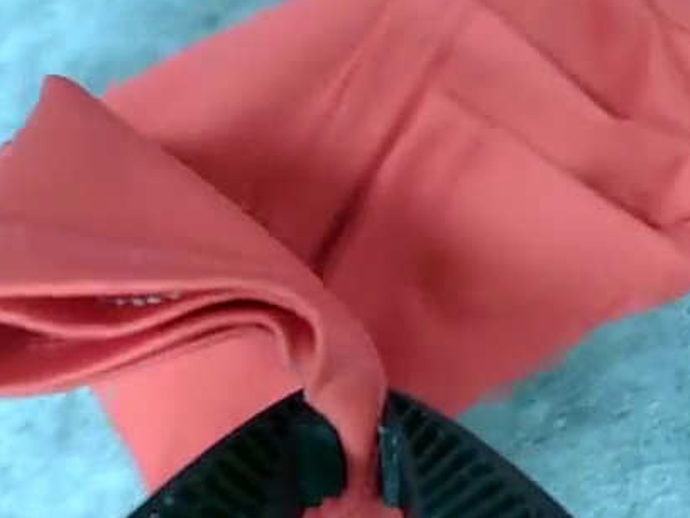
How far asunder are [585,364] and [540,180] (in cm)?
6.9

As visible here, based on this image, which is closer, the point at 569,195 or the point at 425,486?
the point at 425,486

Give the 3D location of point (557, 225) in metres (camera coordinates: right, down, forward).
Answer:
(0.058, -0.009, 0.207)

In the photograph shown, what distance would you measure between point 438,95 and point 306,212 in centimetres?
4.6

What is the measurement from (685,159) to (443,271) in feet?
0.243

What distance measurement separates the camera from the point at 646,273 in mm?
211

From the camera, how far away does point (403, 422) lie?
0.116m

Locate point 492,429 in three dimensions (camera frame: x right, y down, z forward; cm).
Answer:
(4.8, 5.5, 24.4)

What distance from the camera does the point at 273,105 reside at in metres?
0.196

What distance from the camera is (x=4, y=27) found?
22.5 cm

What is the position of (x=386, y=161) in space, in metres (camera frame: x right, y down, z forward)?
(0.011, -0.025, 0.201)

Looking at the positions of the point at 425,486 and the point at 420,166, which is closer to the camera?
the point at 425,486

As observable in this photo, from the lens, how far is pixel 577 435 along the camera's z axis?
0.244 metres

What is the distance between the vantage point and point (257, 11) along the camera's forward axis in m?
0.223

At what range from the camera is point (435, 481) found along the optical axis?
0.332ft

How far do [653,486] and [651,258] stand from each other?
0.277 feet

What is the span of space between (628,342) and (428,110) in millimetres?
101

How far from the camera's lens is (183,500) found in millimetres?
98

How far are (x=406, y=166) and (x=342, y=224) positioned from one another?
0.075ft

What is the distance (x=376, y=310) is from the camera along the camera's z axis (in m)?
0.205
